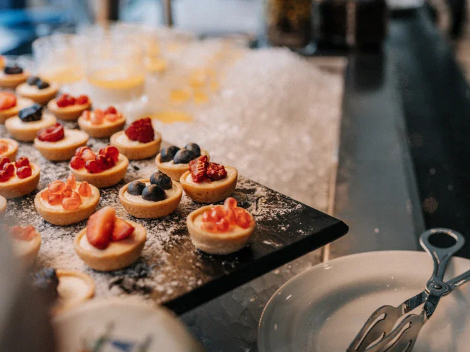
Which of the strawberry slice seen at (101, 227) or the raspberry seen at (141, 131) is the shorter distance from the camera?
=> the strawberry slice
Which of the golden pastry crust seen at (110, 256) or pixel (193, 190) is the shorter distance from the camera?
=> the golden pastry crust seen at (110, 256)
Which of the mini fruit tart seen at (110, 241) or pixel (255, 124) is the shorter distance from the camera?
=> the mini fruit tart seen at (110, 241)
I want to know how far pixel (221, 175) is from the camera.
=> about 54.1 centimeters
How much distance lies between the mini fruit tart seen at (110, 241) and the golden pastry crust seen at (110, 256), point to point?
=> about 1.4 centimeters
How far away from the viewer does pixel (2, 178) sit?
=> about 55.8 centimeters
